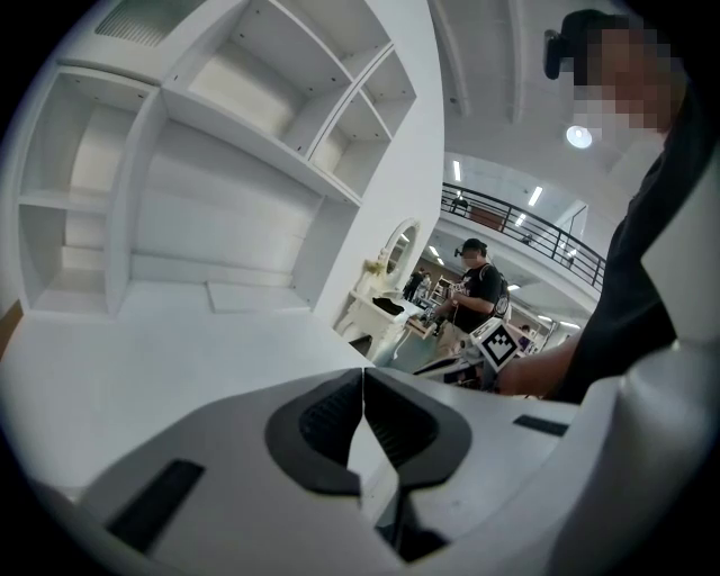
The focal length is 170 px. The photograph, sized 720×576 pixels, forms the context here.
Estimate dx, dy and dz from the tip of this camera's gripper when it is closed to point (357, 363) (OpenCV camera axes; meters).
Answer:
(-0.020, 0.215, 0.450)

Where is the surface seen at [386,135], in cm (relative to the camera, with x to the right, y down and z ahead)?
(10.3, -60.3, 53.8)

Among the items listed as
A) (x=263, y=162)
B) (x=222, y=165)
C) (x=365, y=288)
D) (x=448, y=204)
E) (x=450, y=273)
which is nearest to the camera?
(x=222, y=165)

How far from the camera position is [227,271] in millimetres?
567

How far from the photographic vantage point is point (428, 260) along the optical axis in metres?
5.13

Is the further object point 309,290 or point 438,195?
point 438,195

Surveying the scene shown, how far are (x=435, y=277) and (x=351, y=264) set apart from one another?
4584 mm

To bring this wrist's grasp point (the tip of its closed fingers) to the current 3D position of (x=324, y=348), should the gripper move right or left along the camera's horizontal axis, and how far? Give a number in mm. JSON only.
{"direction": "left", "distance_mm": 132}

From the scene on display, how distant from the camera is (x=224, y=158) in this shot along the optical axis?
378mm

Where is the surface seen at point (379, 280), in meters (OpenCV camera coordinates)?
(0.169, -0.056, 1.488)

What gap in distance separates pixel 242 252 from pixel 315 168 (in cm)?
43.4

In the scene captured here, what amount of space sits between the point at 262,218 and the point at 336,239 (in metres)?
0.31

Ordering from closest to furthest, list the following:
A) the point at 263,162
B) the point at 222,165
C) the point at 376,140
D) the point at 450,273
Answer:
1. the point at 222,165
2. the point at 263,162
3. the point at 376,140
4. the point at 450,273

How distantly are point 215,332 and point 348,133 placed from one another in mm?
920

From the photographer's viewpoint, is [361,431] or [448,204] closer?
[361,431]

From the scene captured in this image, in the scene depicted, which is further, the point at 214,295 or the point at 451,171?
the point at 451,171

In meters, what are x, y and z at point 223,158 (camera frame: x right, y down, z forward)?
(-0.441, -0.416, 0.376)

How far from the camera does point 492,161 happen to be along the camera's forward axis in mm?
3235

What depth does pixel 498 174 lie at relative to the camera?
129.78 inches

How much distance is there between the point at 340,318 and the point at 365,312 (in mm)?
264

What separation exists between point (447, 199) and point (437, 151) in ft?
10.15

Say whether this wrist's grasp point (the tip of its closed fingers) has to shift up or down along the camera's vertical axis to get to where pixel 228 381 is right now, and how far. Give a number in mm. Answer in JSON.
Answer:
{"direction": "down", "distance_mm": 149}

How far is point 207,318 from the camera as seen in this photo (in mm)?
390

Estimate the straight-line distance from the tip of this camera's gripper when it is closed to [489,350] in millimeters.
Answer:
247

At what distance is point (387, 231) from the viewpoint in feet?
4.46

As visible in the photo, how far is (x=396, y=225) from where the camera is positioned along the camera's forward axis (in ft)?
4.69

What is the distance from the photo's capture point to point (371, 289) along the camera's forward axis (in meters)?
1.40
